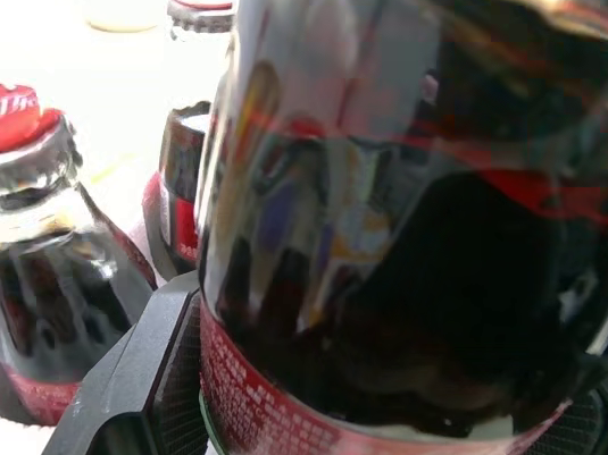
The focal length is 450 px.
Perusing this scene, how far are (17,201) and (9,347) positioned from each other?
50 millimetres

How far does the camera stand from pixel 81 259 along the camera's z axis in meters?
0.125

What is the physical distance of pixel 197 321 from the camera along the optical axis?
0.242 feet

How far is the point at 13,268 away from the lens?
11.5 centimetres

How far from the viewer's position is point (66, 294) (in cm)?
12.3

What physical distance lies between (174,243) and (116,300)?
6.3cm

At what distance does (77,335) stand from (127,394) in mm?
80

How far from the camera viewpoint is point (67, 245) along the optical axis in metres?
0.121

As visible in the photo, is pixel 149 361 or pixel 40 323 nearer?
pixel 149 361

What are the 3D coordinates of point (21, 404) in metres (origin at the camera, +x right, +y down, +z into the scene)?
(-0.089, 0.056, 0.138)

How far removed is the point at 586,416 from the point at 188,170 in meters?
0.152

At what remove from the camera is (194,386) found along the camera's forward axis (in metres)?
0.071

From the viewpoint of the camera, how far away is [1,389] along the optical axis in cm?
13.9

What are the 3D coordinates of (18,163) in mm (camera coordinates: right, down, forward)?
(-62, -14, 98)

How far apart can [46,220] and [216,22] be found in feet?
0.261

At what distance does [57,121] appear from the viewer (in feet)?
0.342

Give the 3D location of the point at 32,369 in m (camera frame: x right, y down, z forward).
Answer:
(-0.080, 0.042, 0.129)

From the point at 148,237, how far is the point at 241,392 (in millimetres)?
154

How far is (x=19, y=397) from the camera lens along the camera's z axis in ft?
0.454

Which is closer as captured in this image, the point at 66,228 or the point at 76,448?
the point at 76,448

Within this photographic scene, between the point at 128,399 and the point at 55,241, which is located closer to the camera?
the point at 128,399
